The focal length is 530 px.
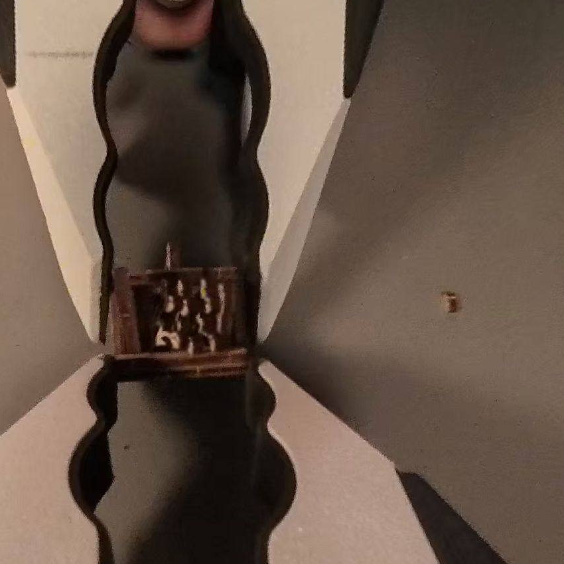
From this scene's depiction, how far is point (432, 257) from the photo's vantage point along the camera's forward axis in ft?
0.665

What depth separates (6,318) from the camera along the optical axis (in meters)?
0.157

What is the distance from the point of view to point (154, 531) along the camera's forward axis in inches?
5.13

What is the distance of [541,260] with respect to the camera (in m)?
0.210

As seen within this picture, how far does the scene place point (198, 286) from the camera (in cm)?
14.5

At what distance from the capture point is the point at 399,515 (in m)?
0.083

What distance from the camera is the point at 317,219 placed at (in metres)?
0.202

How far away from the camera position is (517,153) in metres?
0.238
